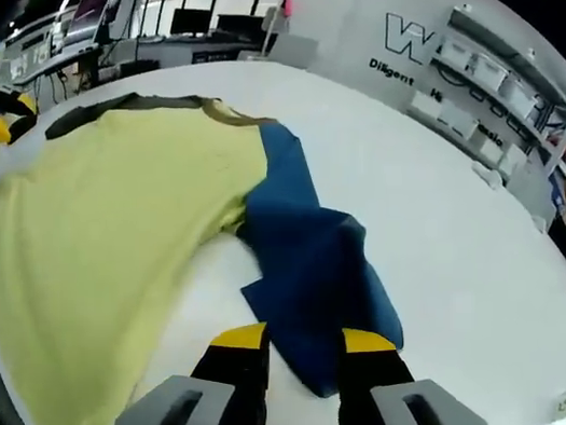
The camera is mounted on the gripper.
Estimate depth: the blue sleeve at column 311, row 282. Approximately 12.0 centimetres
In terms of distance to the camera, which is greater: the point at column 422, row 101 or the point at column 105, row 183? The point at column 422, row 101
Estimate depth: the point at column 130, row 330. Approximately 9.2 centimetres
Verify: the point at column 388, row 100 has smaller depth from the camera than the point at column 314, row 348. Reply YES or NO. NO
From this vantage point, how far off is the point at column 286, row 76? Approximately 71.2 centimetres
